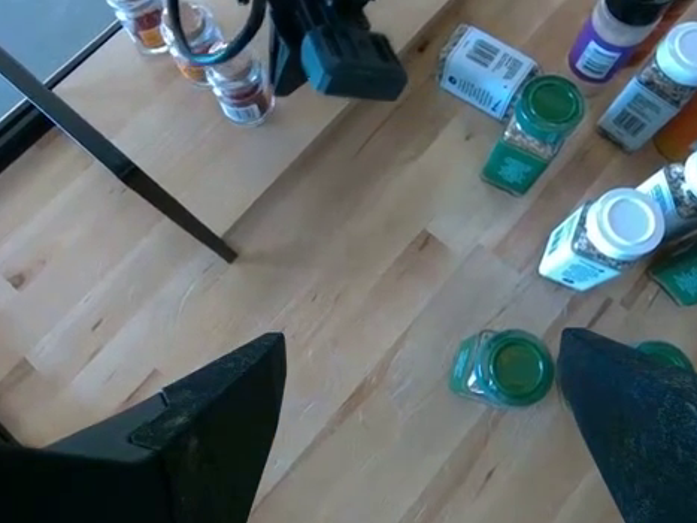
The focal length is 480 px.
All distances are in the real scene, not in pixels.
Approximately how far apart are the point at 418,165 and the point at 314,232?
111 millimetres

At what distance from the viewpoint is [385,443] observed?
1.223 ft

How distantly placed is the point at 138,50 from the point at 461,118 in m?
0.29

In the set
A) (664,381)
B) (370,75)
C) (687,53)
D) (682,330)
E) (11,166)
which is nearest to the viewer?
(664,381)

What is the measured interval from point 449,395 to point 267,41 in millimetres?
322

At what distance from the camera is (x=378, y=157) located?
17.05 inches

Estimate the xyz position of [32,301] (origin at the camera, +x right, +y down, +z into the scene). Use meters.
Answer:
(-0.265, 0.033, 0.416)

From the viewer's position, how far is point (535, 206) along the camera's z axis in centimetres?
41.5

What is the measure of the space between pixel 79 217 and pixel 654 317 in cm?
49.8

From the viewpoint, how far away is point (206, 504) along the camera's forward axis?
0.231ft

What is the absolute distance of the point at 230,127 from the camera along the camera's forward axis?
0.40m

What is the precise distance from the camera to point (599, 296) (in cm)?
39.3

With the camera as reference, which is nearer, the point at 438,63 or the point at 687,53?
the point at 687,53

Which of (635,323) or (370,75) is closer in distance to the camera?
(370,75)

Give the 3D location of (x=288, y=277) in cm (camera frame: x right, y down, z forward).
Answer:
(-4.9, 1.3, 41.0)

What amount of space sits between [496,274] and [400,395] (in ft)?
0.42

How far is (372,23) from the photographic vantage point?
0.41 metres

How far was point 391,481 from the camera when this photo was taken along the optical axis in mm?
365

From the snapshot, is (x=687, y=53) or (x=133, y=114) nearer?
(x=687, y=53)

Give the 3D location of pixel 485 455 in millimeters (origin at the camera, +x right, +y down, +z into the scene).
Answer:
(107, 150, 367)

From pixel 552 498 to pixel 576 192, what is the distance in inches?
9.99

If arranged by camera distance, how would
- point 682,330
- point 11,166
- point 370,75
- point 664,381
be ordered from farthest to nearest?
point 11,166
point 682,330
point 370,75
point 664,381

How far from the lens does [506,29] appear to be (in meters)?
0.46
